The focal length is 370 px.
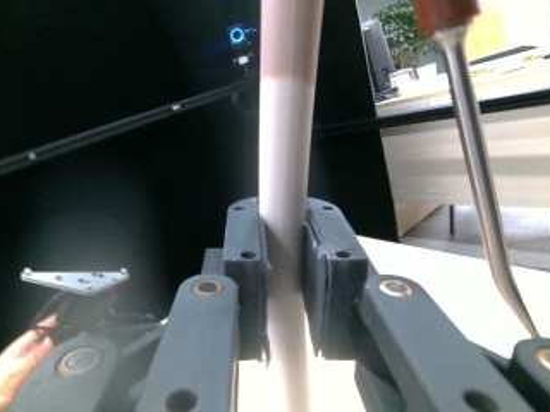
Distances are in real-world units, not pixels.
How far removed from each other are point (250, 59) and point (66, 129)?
78.6cm

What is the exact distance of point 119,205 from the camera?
1328 millimetres

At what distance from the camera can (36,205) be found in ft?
3.837

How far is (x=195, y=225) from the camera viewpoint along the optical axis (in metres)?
1.512

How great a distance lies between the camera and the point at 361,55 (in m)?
1.291

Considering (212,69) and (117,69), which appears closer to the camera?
(117,69)

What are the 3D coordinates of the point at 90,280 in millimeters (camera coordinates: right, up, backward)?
(-173, -70, -338)

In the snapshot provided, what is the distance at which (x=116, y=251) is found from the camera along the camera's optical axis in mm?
1335

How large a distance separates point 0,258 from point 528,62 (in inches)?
74.62

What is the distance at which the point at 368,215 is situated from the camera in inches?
61.44

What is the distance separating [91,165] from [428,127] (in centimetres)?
132.5

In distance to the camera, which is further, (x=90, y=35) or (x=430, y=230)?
(x=430, y=230)

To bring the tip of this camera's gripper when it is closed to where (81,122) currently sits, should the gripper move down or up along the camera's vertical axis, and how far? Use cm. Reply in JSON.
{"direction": "up", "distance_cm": 29.2}

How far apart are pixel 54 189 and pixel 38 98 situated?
0.299m

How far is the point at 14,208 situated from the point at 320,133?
113.8cm

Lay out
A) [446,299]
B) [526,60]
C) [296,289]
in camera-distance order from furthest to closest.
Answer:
[526,60]
[446,299]
[296,289]

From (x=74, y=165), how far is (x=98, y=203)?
15.3 cm

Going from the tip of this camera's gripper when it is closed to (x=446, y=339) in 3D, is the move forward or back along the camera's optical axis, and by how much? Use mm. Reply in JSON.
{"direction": "back", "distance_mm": 54}

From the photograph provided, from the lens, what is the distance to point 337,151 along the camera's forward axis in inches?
60.65

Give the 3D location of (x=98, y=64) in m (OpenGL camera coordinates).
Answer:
(-0.618, 0.499, -1.263)

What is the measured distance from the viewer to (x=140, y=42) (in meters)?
1.347

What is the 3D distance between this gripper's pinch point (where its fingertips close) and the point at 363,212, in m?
1.504

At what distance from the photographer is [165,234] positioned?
1.443m

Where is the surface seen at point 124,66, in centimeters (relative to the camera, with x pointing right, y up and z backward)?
(-54.6, 51.0, -131.6)

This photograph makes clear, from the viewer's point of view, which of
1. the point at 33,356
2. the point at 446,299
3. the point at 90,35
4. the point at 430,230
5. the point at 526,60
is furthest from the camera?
the point at 430,230

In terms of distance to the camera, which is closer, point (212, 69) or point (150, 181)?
point (150, 181)

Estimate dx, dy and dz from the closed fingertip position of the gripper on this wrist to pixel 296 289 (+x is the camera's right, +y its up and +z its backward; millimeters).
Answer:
(5, -15, 16)
